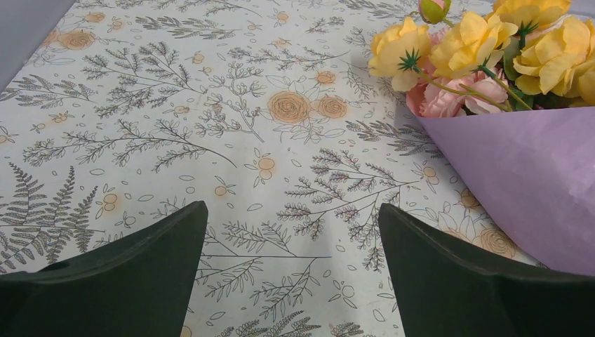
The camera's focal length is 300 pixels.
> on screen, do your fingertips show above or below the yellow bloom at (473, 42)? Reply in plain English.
In the photo, the fingertips are below the yellow bloom at (473, 42).
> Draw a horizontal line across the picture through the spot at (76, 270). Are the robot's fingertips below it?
No.
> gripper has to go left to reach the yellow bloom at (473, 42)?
No
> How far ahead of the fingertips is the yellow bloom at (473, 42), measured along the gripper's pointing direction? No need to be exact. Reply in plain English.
Only counting the approach direction, the yellow bloom at (473, 42) is forward of the fingertip plane by 0.13 m.
